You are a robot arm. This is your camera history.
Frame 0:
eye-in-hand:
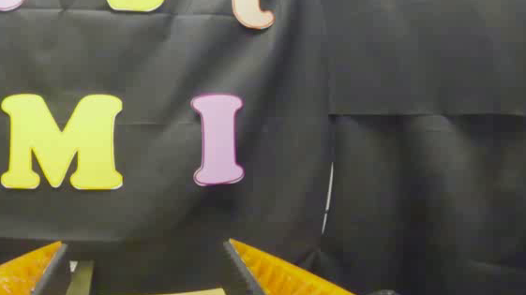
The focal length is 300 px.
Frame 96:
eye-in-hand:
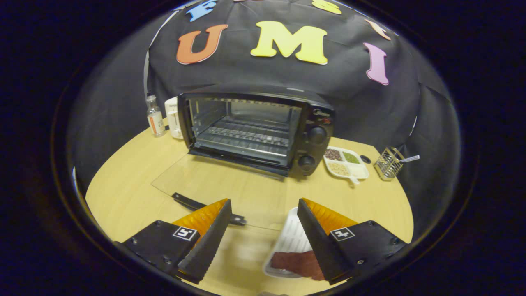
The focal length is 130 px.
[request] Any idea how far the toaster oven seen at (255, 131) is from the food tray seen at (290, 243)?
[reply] The toaster oven seen at (255, 131) and the food tray seen at (290, 243) are 34.6 cm apart.
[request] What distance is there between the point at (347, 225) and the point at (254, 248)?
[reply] As the crow flies, the point at (347, 225) to the point at (254, 248) is 15.4 cm.
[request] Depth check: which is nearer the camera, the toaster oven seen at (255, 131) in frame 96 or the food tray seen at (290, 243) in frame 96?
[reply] In the depth comparison of the toaster oven seen at (255, 131) in frame 96 and the food tray seen at (290, 243) in frame 96, the closer one is the food tray.
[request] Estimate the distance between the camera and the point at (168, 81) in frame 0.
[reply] The scene depth at the point at (168, 81) in frame 0 is 79.9 cm.
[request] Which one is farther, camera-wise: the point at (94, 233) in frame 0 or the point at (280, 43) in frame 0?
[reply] Of the point at (94, 233) in frame 0 and the point at (280, 43) in frame 0, the one with the larger depth is the point at (280, 43) in frame 0.
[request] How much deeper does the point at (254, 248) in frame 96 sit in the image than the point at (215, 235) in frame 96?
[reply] From the viewpoint, the point at (254, 248) in frame 96 is farther than the point at (215, 235) in frame 96 by approximately 6.8 cm.
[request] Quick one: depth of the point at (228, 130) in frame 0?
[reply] The point at (228, 130) in frame 0 appears at a camera distance of 87.1 cm.
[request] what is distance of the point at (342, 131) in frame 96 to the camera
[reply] The point at (342, 131) in frame 96 sits 60.6 cm from the camera.
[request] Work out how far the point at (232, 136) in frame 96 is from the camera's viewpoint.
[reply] Along the camera's viewing axis, the point at (232, 136) in frame 96 is 36.5 cm out.
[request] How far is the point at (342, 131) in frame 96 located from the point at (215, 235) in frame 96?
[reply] The point at (215, 235) in frame 96 lies at a distance from the point at (342, 131) in frame 96 of about 71.1 cm.
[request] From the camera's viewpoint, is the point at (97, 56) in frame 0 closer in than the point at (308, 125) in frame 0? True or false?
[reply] True.
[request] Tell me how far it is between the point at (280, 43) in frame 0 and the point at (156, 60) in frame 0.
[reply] A straight line from the point at (280, 43) in frame 0 to the point at (156, 60) in frame 0 would be 40.0 cm long.
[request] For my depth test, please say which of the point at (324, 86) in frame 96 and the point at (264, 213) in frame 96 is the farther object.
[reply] Out of the point at (324, 86) in frame 96 and the point at (264, 213) in frame 96, the one further from the camera is the point at (324, 86) in frame 96.
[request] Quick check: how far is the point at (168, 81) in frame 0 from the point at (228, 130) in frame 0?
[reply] A straight line from the point at (168, 81) in frame 0 to the point at (228, 130) in frame 0 would be 23.5 cm long.
